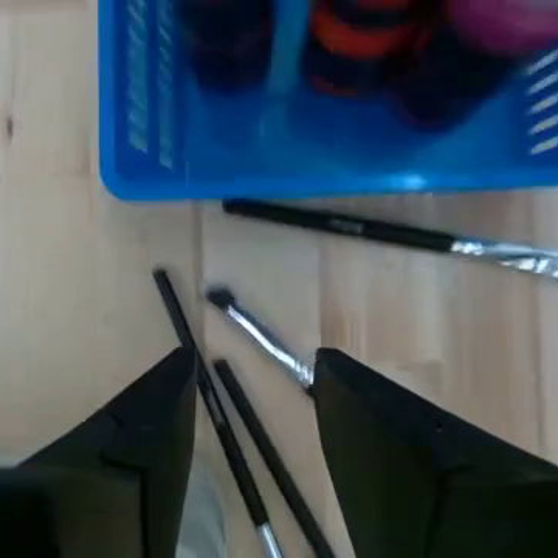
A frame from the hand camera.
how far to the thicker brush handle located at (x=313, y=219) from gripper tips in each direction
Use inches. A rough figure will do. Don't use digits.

one inch right, zero inches up, four inches forward

